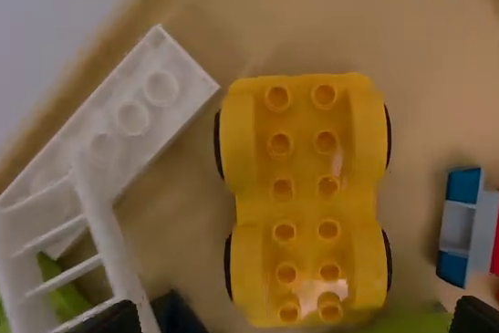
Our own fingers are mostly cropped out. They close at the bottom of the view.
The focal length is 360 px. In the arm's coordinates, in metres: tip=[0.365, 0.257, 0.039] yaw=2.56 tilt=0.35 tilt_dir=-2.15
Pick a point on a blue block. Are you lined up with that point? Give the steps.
Blue block: pixel (462, 188)
Spot straight below the gripper: (296, 277)
Error right in the picture ≈ 0.068 m
Error up in the picture ≈ 0.029 m
Picture right, in the arm's axes = (cos(yaw), sin(yaw)) = (cos(2.56), sin(2.56)) = (-0.836, 0.549)
Picture up, in the arm's axes = (-sin(yaw), cos(yaw)) = (-0.549, -0.836)
Move = error right · picture right + error up · picture up = 0.068 · (-0.836, 0.549) + 0.029 · (-0.549, -0.836) = (-0.073, 0.013) m
Target = tip + move = (0.365, 0.257) + (-0.073, 0.013) = (0.292, 0.270) m
Distance to move = √((-0.073)² + 0.013²) = 0.074 m
Lined up (within 0.02 m)? 0.074 ≥ 0.02, so no
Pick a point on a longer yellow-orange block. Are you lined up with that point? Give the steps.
Longer yellow-orange block: pixel (304, 140)
Spot straight below the gripper: (296, 277)
Error right in the picture ≈ 0.003 m
Error up in the picture ≈ 0.048 m
Picture right, in the arm's axes = (cos(yaw), sin(yaw)) = (cos(2.56), sin(2.56)) = (-0.836, 0.549)
Picture up, in the arm's axes = (-sin(yaw), cos(yaw)) = (-0.549, -0.836)
Move = error right · picture right + error up · picture up = 0.003 · (-0.836, 0.549) + 0.048 · (-0.549, -0.836) = (-0.029, -0.038) m
Target = tip + move = (0.365, 0.257) + (-0.029, -0.038) = (0.336, 0.219) m
Distance to move = √((-0.029)² + (-0.038)²) = 0.048 m
Lined up (within 0.02 m)? 0.048 ≥ 0.02, so no
